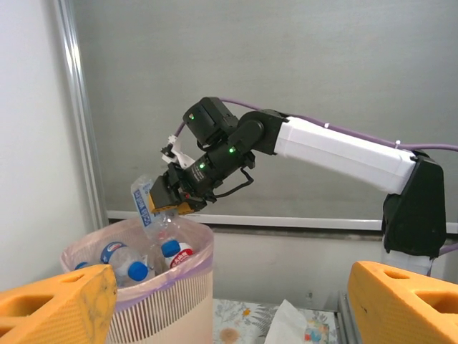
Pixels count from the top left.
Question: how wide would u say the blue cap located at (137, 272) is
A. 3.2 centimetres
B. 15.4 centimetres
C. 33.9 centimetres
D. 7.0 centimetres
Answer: A. 3.2 centimetres

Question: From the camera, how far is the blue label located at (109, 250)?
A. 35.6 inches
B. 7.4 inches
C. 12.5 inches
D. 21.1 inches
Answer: D. 21.1 inches

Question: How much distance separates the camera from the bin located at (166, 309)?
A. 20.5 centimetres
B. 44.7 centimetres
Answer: B. 44.7 centimetres

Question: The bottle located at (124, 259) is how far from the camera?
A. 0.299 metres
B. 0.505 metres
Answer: B. 0.505 metres

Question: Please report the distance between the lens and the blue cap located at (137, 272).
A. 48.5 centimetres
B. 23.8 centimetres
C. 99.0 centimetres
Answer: A. 48.5 centimetres

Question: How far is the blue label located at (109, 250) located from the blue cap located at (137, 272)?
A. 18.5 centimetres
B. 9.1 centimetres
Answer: B. 9.1 centimetres

